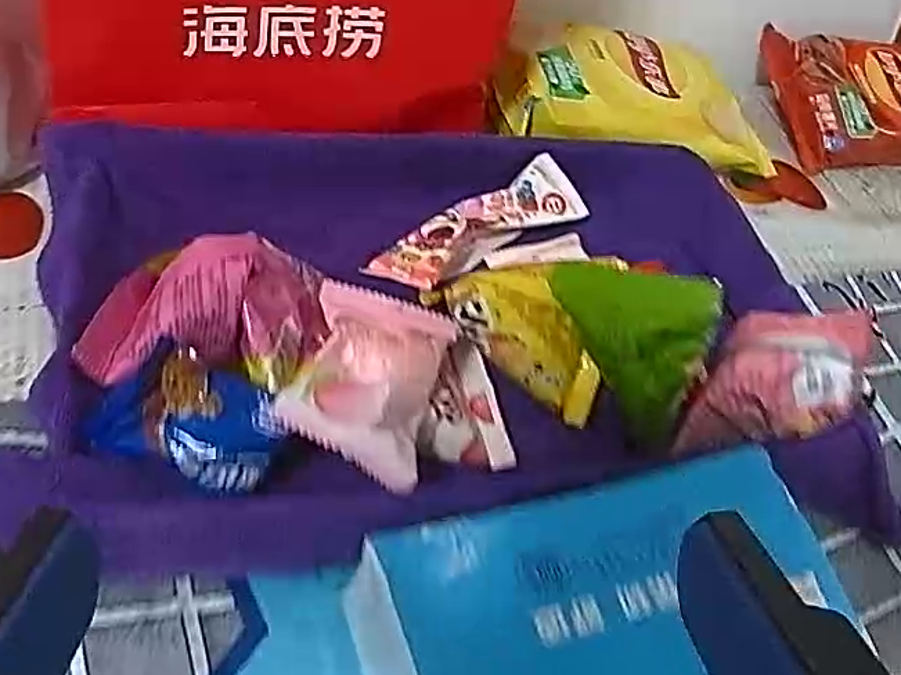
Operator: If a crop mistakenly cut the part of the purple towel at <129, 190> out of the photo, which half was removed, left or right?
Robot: Left
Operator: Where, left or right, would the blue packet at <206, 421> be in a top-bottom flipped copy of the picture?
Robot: Left
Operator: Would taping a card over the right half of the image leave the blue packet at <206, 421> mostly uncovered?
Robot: Yes
